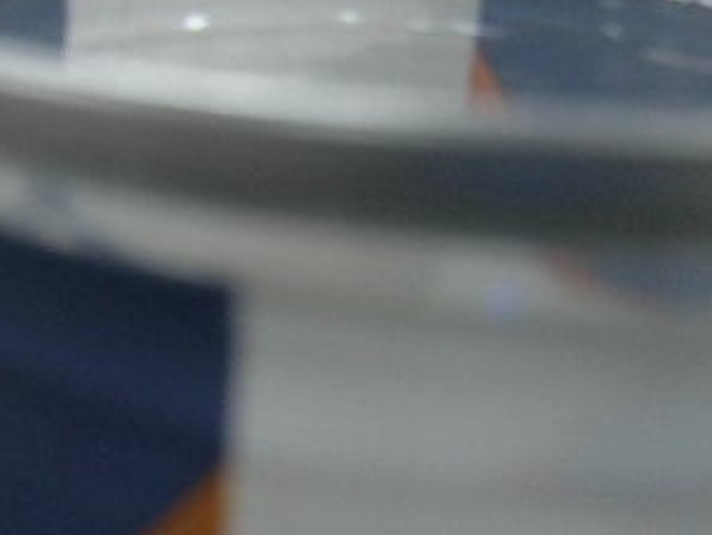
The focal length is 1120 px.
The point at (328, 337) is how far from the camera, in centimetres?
The camera is 9.2cm from the point at (328, 337).
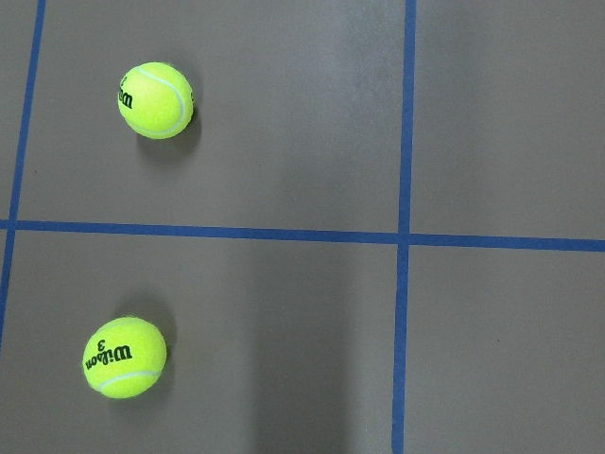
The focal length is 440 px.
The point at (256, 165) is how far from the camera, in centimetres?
The camera is 42.4cm from the point at (256, 165).
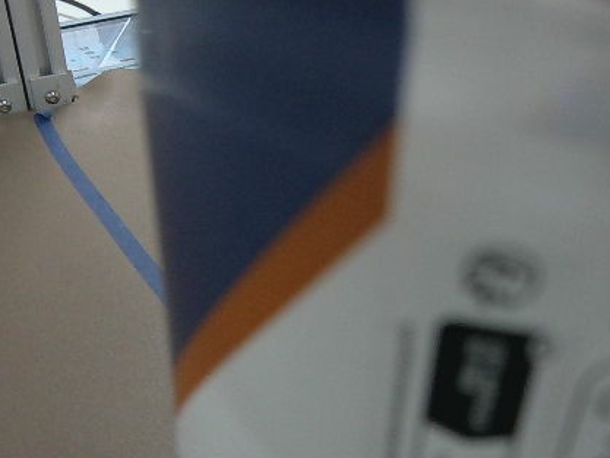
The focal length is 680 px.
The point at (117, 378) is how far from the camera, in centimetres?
The camera is 29.1cm from the point at (117, 378).
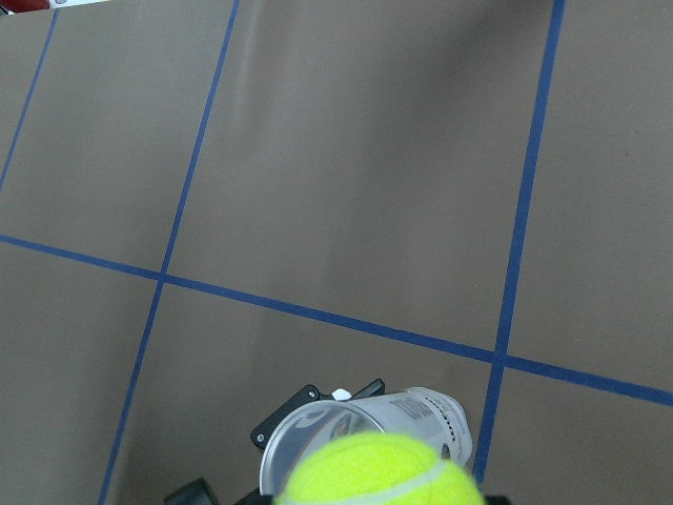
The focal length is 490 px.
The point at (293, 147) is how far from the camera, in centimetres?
The camera is 55.0cm from the point at (293, 147).
